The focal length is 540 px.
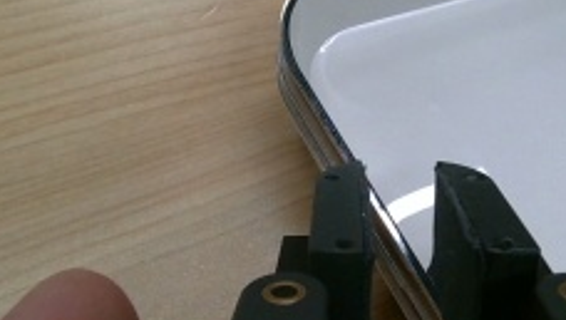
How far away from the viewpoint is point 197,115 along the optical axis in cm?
15.2

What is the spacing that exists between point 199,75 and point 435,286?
98mm

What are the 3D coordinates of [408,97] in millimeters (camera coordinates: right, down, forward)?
(36, -18, 153)

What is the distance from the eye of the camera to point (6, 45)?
160mm

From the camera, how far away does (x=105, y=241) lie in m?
0.131

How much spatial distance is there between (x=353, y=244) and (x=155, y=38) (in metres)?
0.115

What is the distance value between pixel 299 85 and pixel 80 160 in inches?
2.52

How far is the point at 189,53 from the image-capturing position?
0.163 metres

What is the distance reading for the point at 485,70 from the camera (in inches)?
6.40

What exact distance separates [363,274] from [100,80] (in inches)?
4.35

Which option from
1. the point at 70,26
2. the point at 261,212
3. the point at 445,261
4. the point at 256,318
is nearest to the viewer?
the point at 256,318

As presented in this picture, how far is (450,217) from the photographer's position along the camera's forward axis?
0.082 metres

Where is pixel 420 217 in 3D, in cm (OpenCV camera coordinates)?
(3.3, 1.4, 12.4)

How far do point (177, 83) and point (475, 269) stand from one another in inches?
4.28

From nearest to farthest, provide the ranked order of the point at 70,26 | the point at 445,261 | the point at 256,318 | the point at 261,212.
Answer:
the point at 256,318 < the point at 445,261 < the point at 261,212 < the point at 70,26

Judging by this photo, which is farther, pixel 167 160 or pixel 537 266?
pixel 167 160

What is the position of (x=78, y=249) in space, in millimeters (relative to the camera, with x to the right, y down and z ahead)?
(-46, 21, 130)

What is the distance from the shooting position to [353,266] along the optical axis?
0.229ft

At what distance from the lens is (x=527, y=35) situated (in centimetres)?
17.2

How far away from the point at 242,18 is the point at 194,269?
0.083m

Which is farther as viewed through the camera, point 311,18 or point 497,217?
point 311,18

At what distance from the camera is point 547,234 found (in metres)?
0.129

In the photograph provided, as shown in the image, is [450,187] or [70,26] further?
[70,26]
